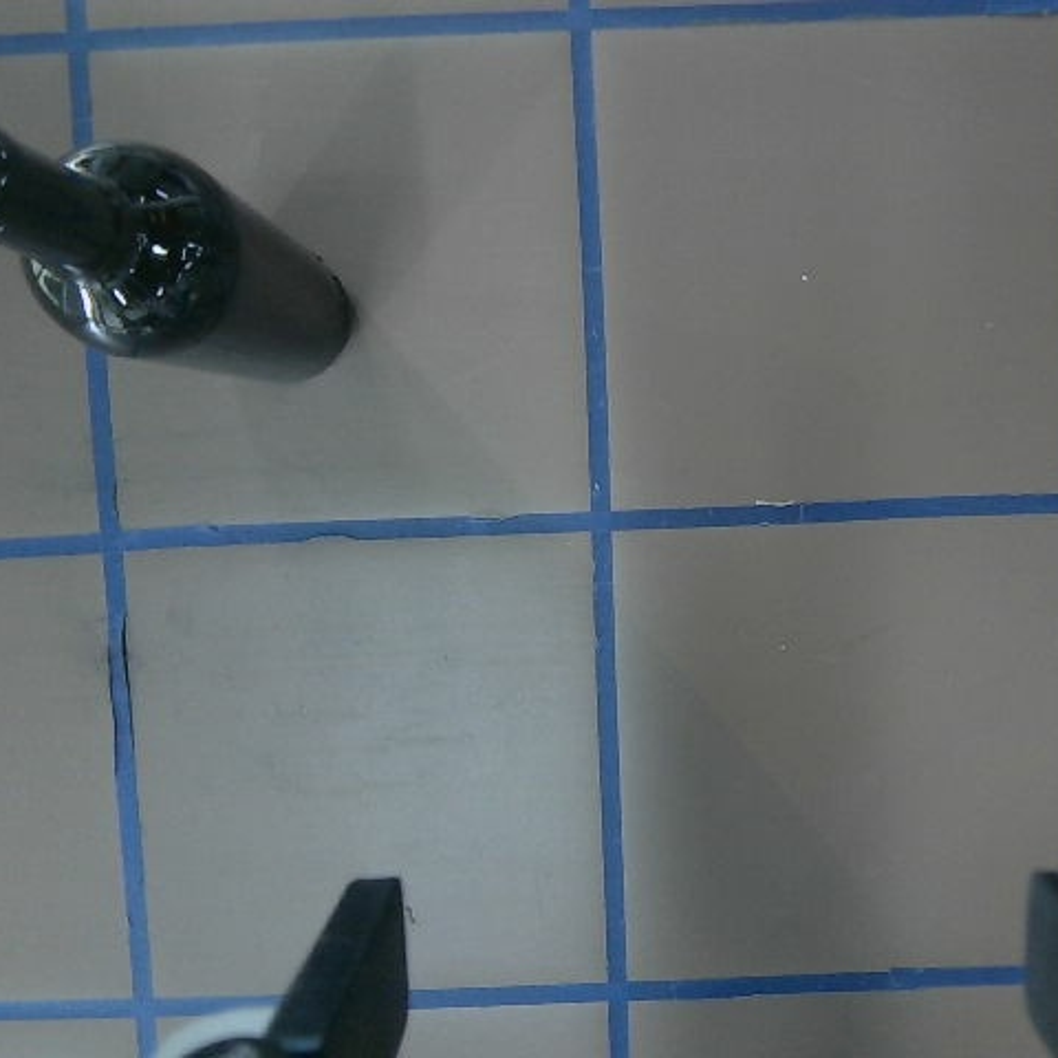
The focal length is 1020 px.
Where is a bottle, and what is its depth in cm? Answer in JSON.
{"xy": [146, 258], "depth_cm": 32.0}
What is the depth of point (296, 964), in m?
0.512
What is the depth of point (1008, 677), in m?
0.502
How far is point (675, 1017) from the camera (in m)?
0.514
